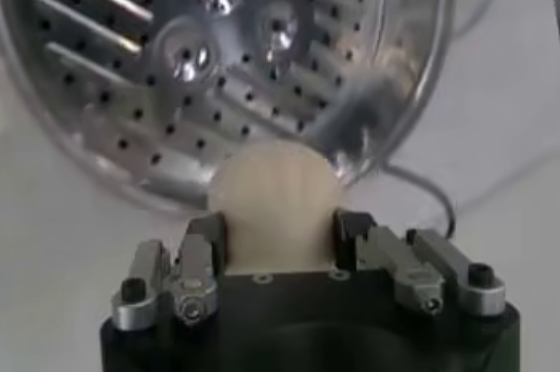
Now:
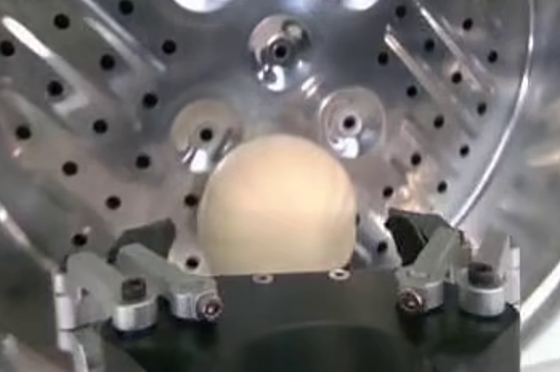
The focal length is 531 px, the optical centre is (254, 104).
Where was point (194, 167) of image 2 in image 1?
[184, 78]
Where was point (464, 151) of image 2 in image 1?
[356, 27]
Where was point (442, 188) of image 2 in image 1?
[349, 56]
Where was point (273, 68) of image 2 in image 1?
out of view
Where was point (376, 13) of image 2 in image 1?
out of view
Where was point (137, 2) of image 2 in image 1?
out of view
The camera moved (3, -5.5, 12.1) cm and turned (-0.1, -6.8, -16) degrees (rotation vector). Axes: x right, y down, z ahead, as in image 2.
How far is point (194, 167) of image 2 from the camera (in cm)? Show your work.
Same point in image 1: (184, 78)
Lens distortion: small
With the camera's turn undone = (184, 78) rotated by (0.1, 6.8, 16) degrees = (257, 68)
Shift in y = 68 - 167 = -99 px
Pixels from centre = 68 - 104 = -36 px
Depth = (focal length * move down - pixels from centre * move ahead) / shift = (531 * (-5.5) - (-36) * 12.1) / (-99) = (-2920.5 - (-435.6)) / (-99) = -2484.9 / (-99) = 25.1 cm
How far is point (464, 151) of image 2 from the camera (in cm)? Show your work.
Same point in image 1: (356, 27)
Lens distortion: small
With the camera's turn undone = (356, 27) rotated by (0.1, 6.8, 16) degrees = (441, 65)
Shift in y = 65 - 151 = -86 px
Pixels from centre = 65 - 104 = -39 px
Depth = (focal length * move down - pixels from centre * move ahead) / shift = (531 * (-5.5) - (-39) * 12.1) / (-86) = (-2920.5 - (-471.9)) / (-86) = -2448.6 / (-86) = 28.5 cm
